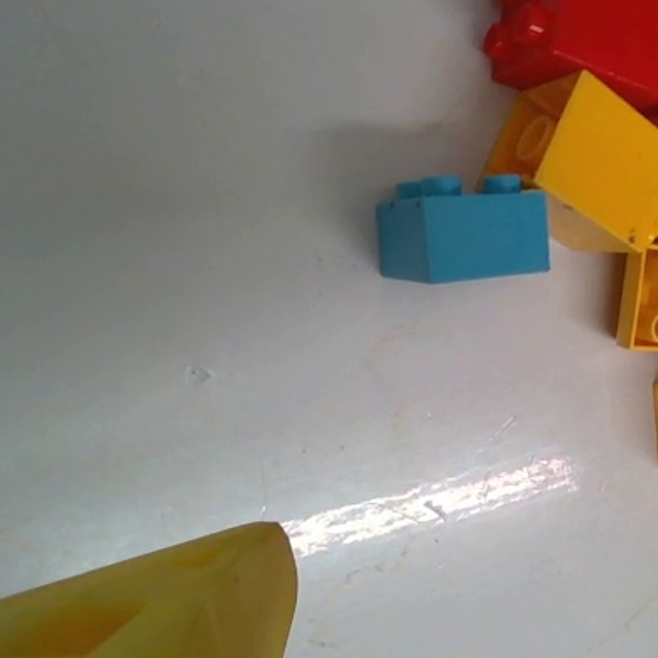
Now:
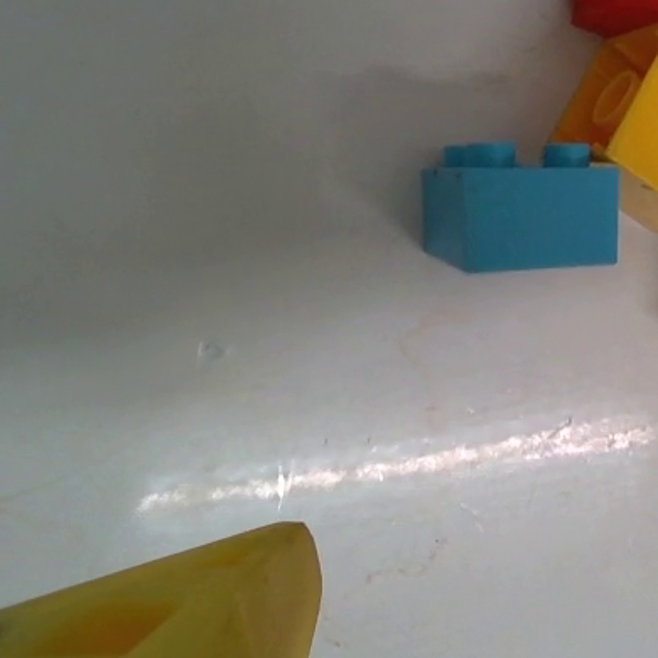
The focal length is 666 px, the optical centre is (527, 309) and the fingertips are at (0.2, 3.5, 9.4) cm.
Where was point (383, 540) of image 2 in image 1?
[360, 539]
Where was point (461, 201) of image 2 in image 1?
[421, 224]
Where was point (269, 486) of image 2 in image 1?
[253, 495]
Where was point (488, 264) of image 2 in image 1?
[444, 275]
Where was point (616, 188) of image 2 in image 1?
[544, 208]
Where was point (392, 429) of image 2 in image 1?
[362, 435]
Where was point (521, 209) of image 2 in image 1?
[470, 228]
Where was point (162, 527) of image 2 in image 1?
[154, 542]
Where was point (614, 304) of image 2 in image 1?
[545, 314]
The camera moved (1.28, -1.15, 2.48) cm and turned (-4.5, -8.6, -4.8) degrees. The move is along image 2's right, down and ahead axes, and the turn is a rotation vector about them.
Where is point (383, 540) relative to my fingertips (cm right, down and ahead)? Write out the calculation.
Match in image 1: (360, 539)
Lens distortion: small
With the camera's turn undone = (360, 539) rotated by (4.5, 8.6, 4.8) degrees = (450, 467)
Disparity in y = 467 − 540 = -73 px
Pixels from centre = 467 − 309 = 158 px
Depth = (focal length × move down − pixels from centre × move ahead) / disparity = (666 × (-1.15) − 158 × 2.48) / (-73) = (-765.9 − 391.84) / (-73) = -1157.74 / (-73) = 15.9 cm
Right of the camera = (x − centre x) × depth / focal length = (383 − 527) × 15.9 / 666 = -3.4 cm
Down from the camera = (y − centre y) × depth / focal length = (540 − 309) × 15.9 / 666 = 5.5 cm
From the fingertips = (right, down, depth) − fingertips = (-3.4, 5.5, 15.9) − (0.2, 3.5, 9.4) = (-3.6, 2.0, 6.5) cm
Between the fingers? no
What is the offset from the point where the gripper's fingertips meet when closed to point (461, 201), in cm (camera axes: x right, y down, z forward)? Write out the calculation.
Match in image 1: (421, 224)
Lens distortion: small
With the camera's turn undone = (421, 224) rotated by (4.5, 8.6, 4.8) degrees = (531, 167)
Disparity in x = 531 − 461 = 70 px
Pixels from centre = 531 − 527 = 4 px
Depth = (focal length × move right − pixels from centre × move ahead) / disparity = (666 × 1.28 − 4 × 2.48) / 70 = (852.48 − 9.92) / 70 = 842.56 / 70 = 12.0 cm
Right of the camera = (x − centre x) × depth / focal length = (461 − 527) × 12.0 / 666 = -1.2 cm
Down from the camera = (y − centre y) × depth / focal length = (201 − 309) × 12.0 / 666 = -1.9 cm
From the fingertips = (right, down, depth) − fingertips = (-1.2, -1.9, 12.0) − (0.2, 3.5, 9.4) = (-1.4, -5.4, 2.6) cm
Between the fingers? no
